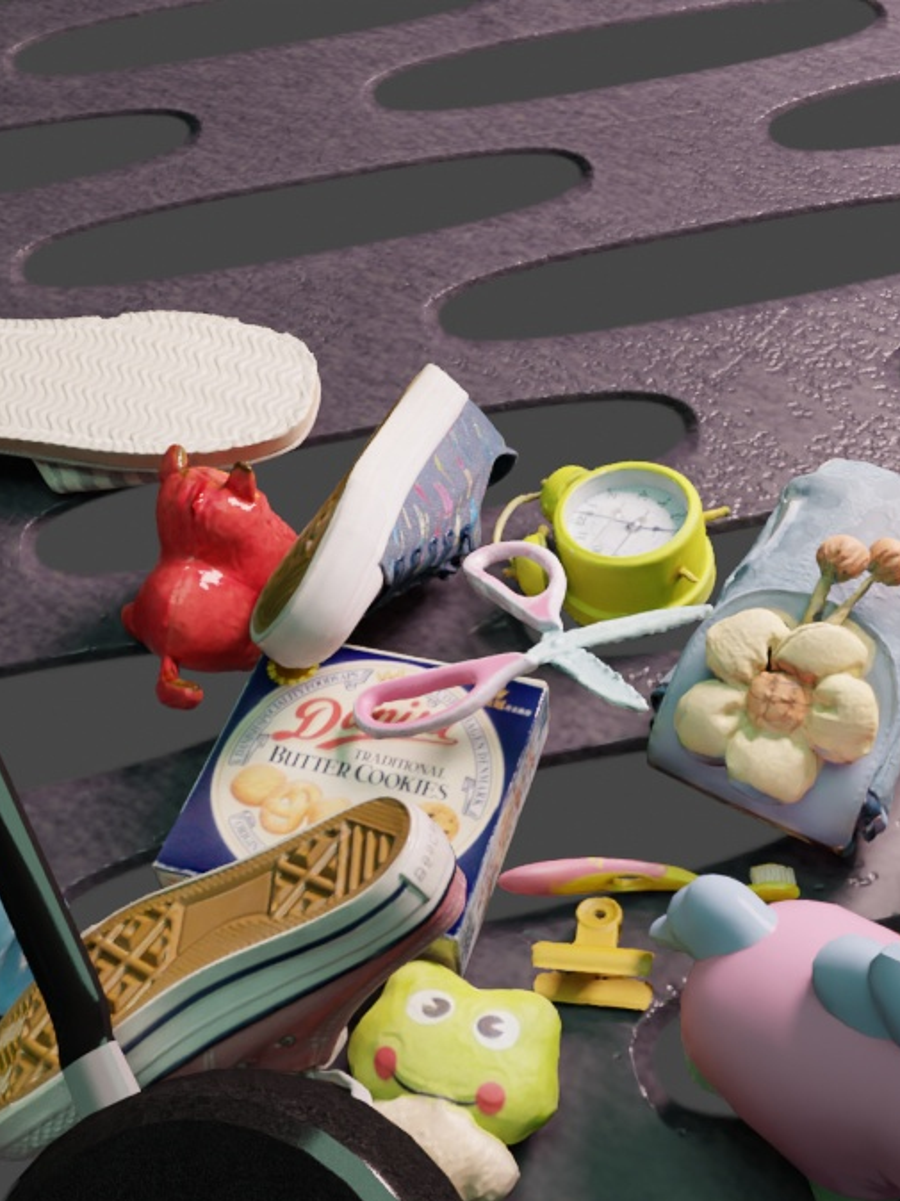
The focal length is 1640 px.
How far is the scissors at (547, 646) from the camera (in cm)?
75.4
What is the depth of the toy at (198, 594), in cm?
81.5
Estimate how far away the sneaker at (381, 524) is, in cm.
82.4
